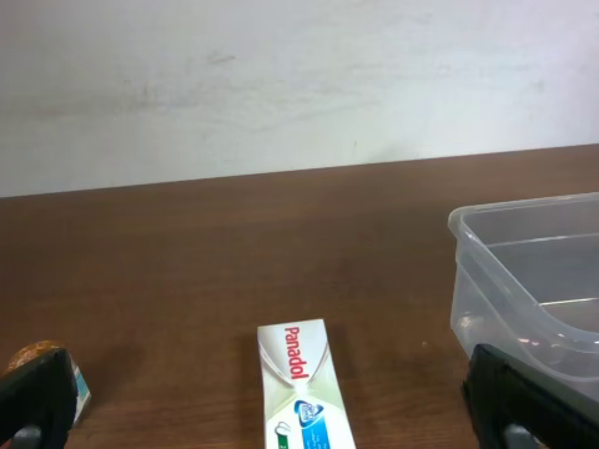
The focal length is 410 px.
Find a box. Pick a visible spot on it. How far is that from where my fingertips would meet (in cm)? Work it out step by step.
Where the fingertips would meet: pixel (270, 369), depth ≈ 9.5 cm
Box: pixel (305, 409), depth ≈ 23.9 cm
Ahead = object depth - fingertip depth = 23.9 - 9.5 = 14.4 cm
Right of the fingertips ≈ 1.9 cm
Down from the fingertips ≈ 7.5 cm
Distance = sqrt(ahead^2 + right^2 + down^2) = sqrt(14.4^2 + 1.9^2 + 7.5^2) = 16.3 cm
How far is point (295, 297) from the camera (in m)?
0.368
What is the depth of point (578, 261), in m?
0.316
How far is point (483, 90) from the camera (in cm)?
57.7
